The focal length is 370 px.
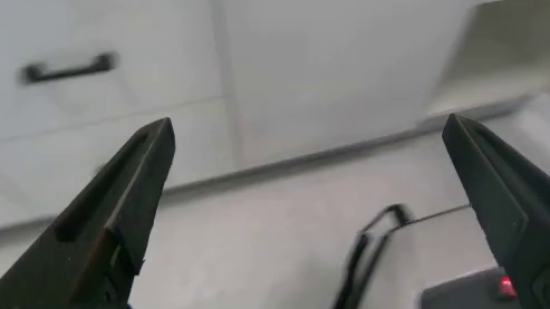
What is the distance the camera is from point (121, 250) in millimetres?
89

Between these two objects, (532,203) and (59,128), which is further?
(59,128)

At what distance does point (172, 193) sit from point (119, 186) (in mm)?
760

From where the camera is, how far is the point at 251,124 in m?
0.633

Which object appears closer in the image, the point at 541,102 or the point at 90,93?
the point at 90,93

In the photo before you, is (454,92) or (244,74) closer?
(244,74)

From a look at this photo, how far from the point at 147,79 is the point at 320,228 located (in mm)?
476

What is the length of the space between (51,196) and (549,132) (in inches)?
43.88

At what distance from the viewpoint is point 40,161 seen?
56.7 centimetres

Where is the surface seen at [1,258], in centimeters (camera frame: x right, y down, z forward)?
(-54.8, 20.8, 74.5)

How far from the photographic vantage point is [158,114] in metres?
0.555

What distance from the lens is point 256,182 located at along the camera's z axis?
33.40 inches

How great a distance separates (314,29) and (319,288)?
0.491m

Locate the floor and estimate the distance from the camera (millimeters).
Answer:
[262,241], 772 millimeters

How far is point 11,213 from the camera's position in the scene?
649 mm

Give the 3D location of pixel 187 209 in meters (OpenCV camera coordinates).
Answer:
(-0.190, 0.120, 0.810)

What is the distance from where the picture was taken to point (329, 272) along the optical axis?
29.12 inches

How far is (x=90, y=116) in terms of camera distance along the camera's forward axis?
0.524 metres
